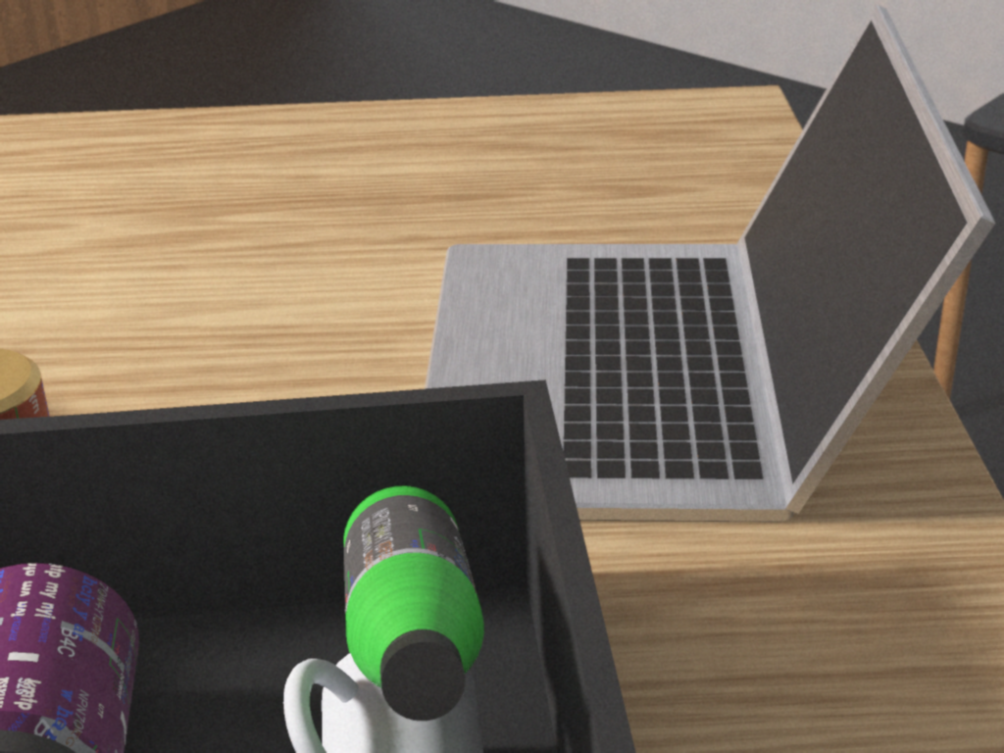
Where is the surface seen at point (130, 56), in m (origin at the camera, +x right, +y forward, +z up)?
(-0.865, 3.606, 0.746)

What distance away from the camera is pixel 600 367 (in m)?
0.960

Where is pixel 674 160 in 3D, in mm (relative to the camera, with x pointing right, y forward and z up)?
(139, 1253, 175)

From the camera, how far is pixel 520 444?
750 mm

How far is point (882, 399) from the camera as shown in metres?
0.945

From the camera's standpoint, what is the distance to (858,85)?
97.7 centimetres

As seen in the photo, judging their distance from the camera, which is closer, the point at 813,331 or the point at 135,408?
the point at 813,331

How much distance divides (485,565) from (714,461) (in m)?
0.160

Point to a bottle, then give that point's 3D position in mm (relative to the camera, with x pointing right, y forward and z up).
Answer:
(411, 601), at (-34, 577, -84)

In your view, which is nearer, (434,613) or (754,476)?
(434,613)

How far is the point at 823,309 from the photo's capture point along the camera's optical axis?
89.1 centimetres

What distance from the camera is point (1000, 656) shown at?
0.749 metres

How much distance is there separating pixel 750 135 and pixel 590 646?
31.06 inches

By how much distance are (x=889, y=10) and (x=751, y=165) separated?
209.0 cm

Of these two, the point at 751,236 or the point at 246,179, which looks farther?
the point at 246,179

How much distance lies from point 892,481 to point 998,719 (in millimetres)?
187

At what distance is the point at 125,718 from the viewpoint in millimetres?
665

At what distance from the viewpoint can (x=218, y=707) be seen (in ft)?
2.386
